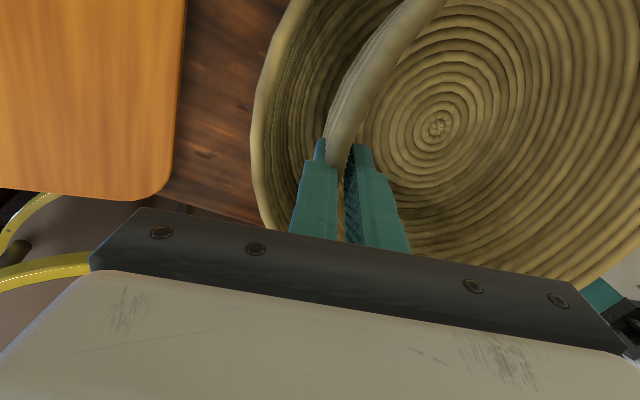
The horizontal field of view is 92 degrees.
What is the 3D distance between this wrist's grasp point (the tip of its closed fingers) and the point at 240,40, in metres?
0.136

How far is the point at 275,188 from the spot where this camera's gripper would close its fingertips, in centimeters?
7.3

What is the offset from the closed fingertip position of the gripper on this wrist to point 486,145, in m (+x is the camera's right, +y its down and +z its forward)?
(0.151, -0.030, 0.122)

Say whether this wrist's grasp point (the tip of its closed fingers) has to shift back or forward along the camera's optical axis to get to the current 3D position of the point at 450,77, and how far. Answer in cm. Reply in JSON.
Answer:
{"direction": "forward", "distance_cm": 7.3}

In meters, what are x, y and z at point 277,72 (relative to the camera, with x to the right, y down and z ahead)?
(-0.025, -0.074, 0.180)

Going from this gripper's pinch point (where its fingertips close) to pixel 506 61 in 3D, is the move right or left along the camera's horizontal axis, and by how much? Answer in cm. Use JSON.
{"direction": "right", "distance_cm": 14.5}

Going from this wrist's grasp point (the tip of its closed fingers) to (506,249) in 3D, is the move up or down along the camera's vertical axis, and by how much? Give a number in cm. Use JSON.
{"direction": "down", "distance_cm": 7.1}

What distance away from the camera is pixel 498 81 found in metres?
0.272

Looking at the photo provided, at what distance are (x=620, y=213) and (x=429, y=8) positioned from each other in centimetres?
25.7

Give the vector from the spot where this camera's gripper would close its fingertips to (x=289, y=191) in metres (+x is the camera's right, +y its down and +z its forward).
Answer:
(-0.038, 0.016, 0.085)

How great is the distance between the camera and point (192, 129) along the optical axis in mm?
267

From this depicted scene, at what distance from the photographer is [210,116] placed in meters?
0.265

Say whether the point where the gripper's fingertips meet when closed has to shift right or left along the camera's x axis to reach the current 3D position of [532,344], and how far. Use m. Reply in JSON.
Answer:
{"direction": "right", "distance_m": 0.029}

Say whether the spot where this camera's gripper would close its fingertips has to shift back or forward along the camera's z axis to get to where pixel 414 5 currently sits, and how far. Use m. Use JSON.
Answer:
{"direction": "back", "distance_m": 0.068}

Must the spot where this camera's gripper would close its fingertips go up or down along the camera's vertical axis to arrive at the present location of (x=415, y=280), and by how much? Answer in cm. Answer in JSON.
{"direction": "down", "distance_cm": 4.2}

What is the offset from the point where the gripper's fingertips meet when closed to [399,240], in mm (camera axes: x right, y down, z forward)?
(14, 37, -83)

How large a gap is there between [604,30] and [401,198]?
191 millimetres

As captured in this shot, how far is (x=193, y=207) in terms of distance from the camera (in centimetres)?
52.1

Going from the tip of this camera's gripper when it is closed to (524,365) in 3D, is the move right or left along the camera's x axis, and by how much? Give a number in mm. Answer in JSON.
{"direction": "right", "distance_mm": 24}

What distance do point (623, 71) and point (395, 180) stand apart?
18.1 centimetres
